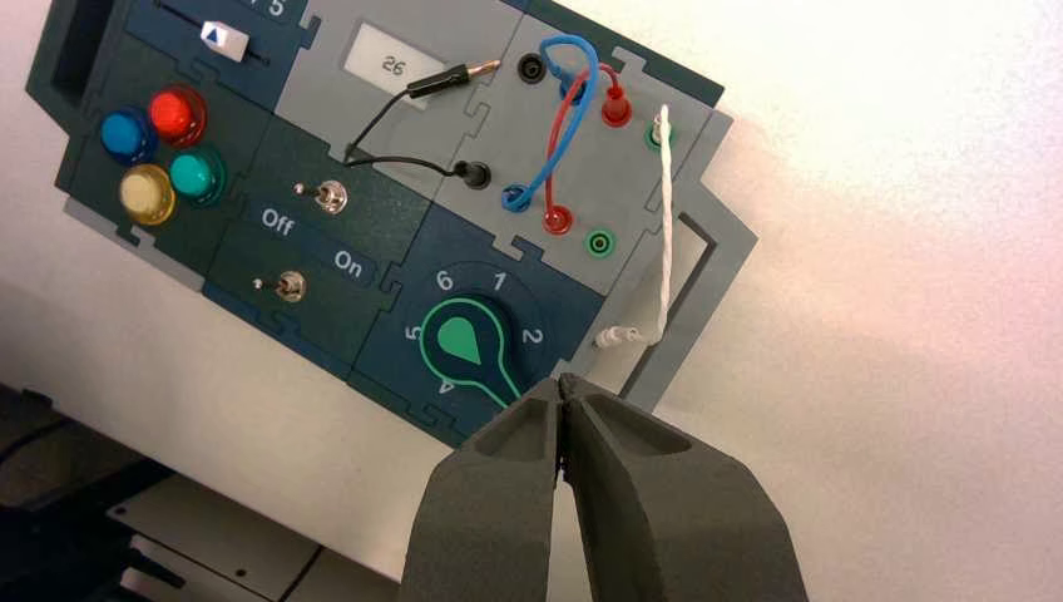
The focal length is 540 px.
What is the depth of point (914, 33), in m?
0.28
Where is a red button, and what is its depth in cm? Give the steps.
Position in the image: (178, 107)
Edges: (157, 128), (203, 103)
Span in the image = sqrt((203 - 157)^2 + (128 - 103)^2) = 52 px
Physical span: about 2.8 cm
Depth = focal length * physical span / span in the image = 540 * 2.8 / 52 = 29.1 cm
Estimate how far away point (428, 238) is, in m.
0.28
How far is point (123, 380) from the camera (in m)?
0.41
